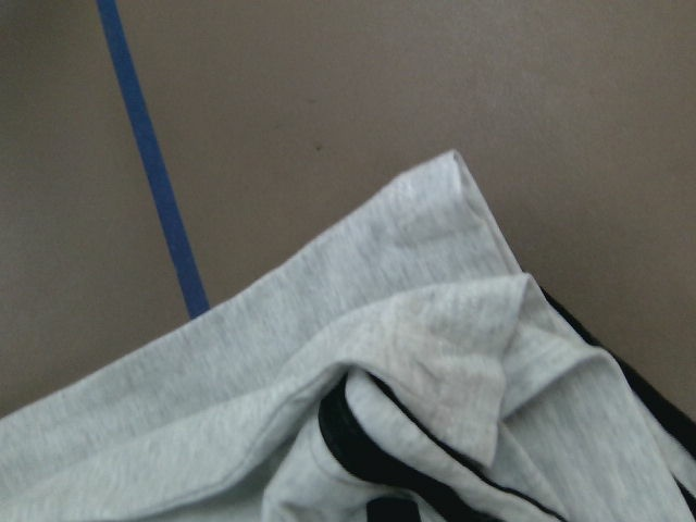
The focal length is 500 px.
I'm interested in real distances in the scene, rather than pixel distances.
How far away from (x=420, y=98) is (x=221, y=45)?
9.9 cm

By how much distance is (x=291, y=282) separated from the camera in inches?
7.70

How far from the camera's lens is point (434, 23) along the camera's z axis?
0.682ft

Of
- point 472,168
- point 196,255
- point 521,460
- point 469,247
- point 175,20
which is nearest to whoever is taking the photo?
point 521,460

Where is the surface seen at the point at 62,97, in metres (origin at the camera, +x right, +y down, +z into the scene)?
(-0.144, -0.081, 0.252)

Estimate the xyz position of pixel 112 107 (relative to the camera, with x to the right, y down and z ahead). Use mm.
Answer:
(-115, -74, 243)

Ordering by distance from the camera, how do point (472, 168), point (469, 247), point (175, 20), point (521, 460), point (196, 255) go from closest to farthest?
point (521, 460), point (469, 247), point (472, 168), point (196, 255), point (175, 20)

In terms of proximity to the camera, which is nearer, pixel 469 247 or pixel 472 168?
pixel 469 247

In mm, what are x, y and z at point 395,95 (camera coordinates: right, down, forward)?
(19, -68, 208)

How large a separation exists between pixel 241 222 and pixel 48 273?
0.101m

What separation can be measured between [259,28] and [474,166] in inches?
4.68

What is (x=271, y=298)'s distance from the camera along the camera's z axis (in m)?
0.197

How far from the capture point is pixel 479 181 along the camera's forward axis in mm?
195

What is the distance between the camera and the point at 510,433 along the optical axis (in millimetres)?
156

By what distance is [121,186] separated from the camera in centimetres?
23.6

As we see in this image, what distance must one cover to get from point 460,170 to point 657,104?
0.268 feet

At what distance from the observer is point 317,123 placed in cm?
21.6

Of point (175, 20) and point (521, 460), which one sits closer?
point (521, 460)

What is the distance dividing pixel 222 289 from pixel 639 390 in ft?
0.535

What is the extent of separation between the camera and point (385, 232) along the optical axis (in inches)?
7.22

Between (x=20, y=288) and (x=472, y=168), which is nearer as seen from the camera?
(x=472, y=168)

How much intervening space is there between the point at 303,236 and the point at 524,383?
103 mm

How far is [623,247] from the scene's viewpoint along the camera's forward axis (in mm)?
182
